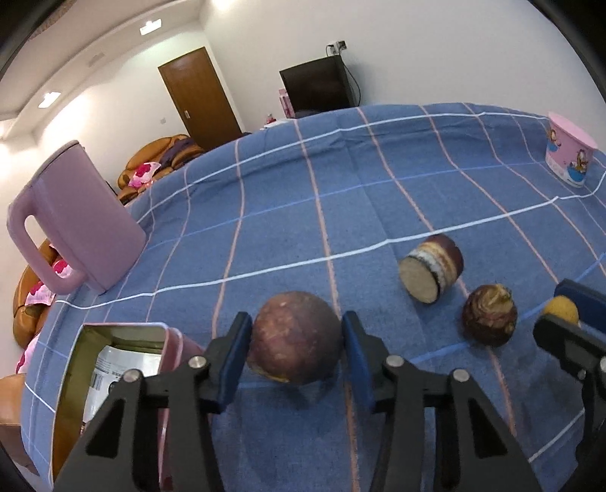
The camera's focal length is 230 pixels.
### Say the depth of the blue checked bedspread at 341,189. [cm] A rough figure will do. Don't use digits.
twenty-four centimetres

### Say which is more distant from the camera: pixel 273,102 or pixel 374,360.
pixel 273,102

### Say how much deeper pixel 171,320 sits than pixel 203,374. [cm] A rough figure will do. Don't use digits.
eleven centimetres

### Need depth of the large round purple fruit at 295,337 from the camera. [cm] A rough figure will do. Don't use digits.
nine centimetres

